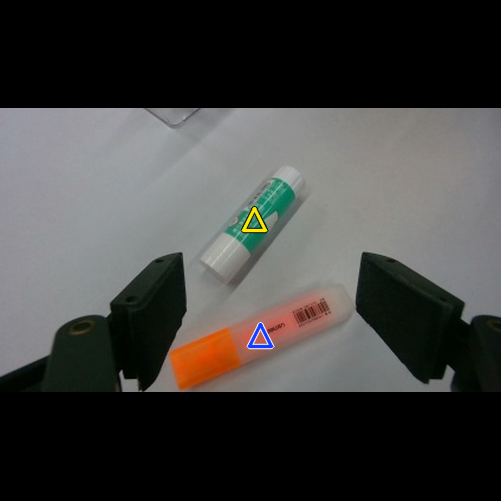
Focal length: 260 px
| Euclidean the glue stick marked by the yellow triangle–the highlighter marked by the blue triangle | 7.5 centimeters |
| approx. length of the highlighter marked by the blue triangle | 11.7 centimeters |
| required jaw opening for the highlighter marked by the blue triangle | 2.3 centimeters |
